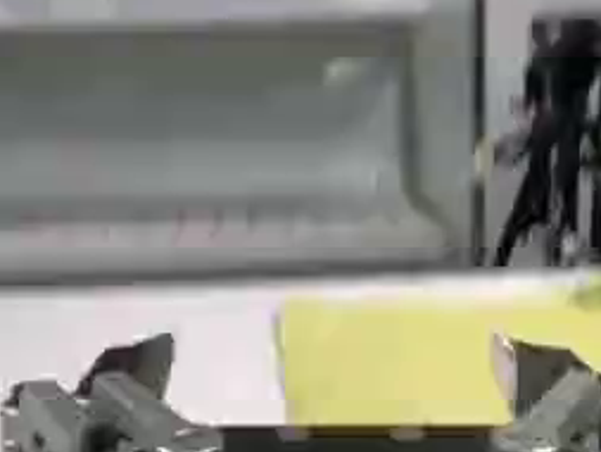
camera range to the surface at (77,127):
1.2 m
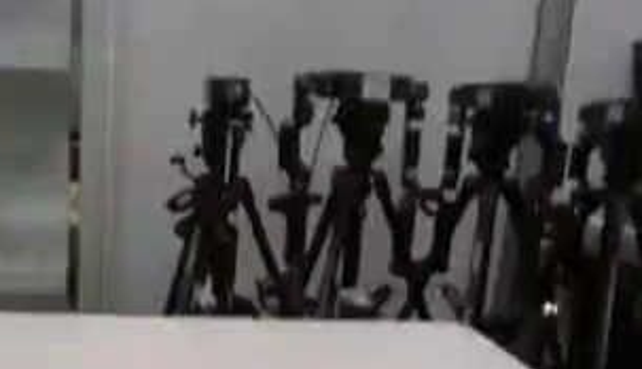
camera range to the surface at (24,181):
1.4 m
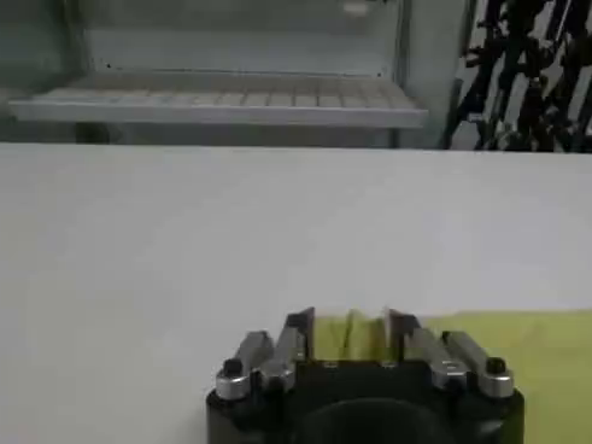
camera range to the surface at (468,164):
0.5 m
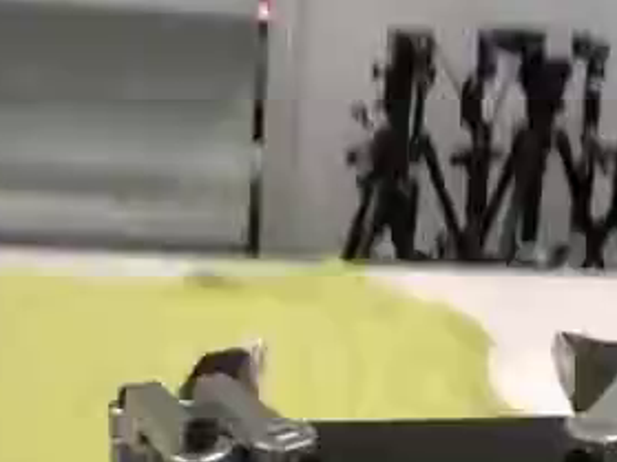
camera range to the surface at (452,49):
1.7 m
